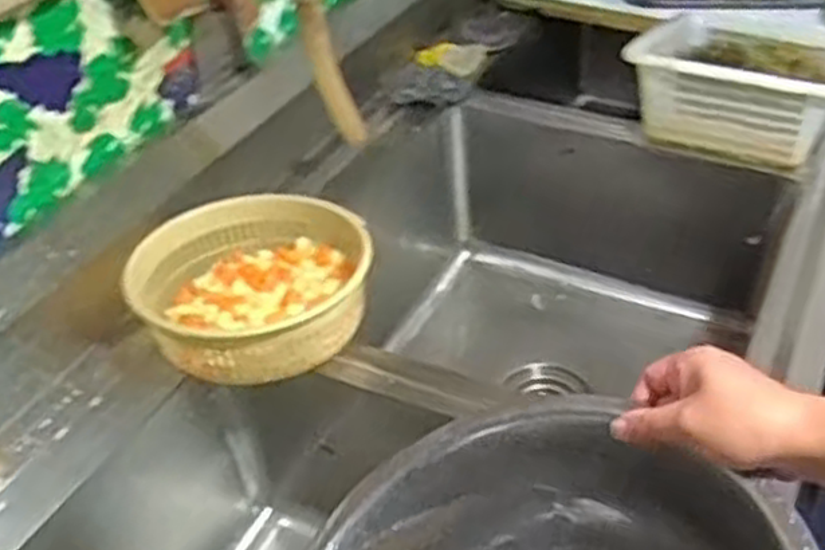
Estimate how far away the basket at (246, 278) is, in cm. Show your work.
Endpoints: (120, 288), (367, 288)
Physical span ≈ 21.9 cm
Span in the image = 367 − 120 = 247 px
Focal length ≈ 920 px
Depth = focal length × physical span ÷ span in the image = 920 × 21.9 ÷ 247 = 81.6 cm
